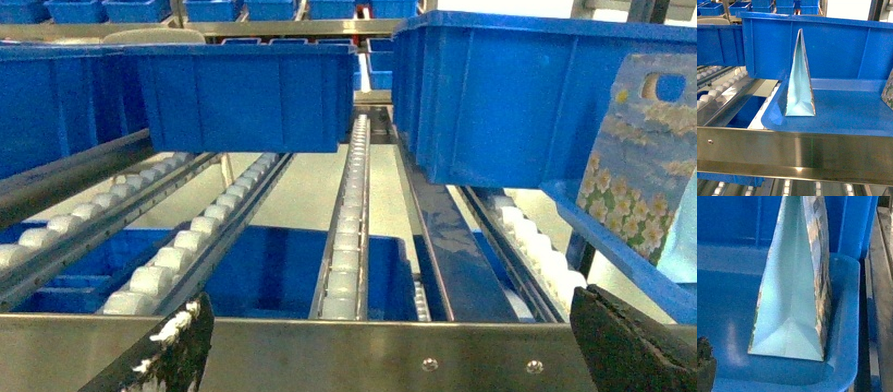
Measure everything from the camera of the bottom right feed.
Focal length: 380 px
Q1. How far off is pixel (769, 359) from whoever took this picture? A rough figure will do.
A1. 0.30 metres

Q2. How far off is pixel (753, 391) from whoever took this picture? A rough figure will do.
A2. 0.21 metres

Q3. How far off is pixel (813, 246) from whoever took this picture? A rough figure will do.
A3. 0.28 metres

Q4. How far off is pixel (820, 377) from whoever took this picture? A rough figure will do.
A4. 0.28 metres

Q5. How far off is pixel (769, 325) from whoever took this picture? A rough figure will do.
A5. 0.29 metres

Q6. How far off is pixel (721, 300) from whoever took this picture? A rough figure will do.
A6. 0.39 metres

